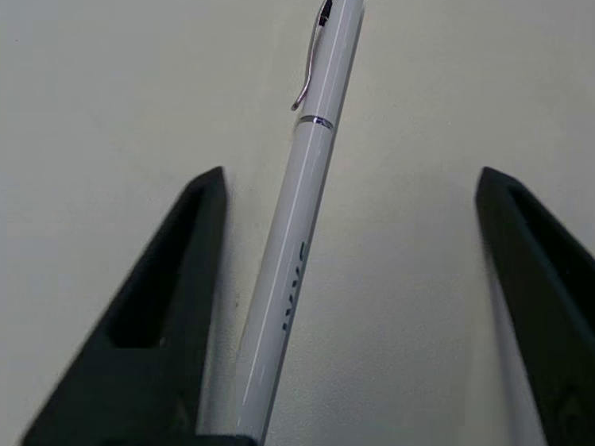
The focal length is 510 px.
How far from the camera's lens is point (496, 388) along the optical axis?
0.112 meters

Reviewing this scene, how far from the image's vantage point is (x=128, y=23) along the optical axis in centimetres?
15.2

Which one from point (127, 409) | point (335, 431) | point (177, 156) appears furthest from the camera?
point (177, 156)

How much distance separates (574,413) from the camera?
0.082 metres

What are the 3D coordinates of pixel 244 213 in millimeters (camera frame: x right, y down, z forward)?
(-13, -3, 129)

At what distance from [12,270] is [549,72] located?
0.151 m

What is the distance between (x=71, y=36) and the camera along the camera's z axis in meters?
0.151

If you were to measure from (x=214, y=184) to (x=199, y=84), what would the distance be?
39 mm

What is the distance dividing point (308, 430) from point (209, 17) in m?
0.117

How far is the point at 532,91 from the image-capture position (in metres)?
0.138

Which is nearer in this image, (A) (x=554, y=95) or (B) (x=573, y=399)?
(B) (x=573, y=399)

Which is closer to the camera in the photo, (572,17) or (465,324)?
(465,324)

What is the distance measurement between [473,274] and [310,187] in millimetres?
44

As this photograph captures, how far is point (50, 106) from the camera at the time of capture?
0.469ft

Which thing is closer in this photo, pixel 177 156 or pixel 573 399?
pixel 573 399

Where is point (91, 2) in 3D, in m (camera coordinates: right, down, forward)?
(-0.062, -0.067, 0.156)

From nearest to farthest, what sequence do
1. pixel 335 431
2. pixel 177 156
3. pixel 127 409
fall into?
pixel 127 409
pixel 335 431
pixel 177 156

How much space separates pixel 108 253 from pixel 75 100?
0.047 metres

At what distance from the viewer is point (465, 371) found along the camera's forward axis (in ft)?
0.374

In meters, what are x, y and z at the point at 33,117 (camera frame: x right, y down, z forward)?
(-0.072, -0.029, 0.142)

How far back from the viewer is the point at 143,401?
7.4 centimetres

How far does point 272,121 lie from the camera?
0.454 feet

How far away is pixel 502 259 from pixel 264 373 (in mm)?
57
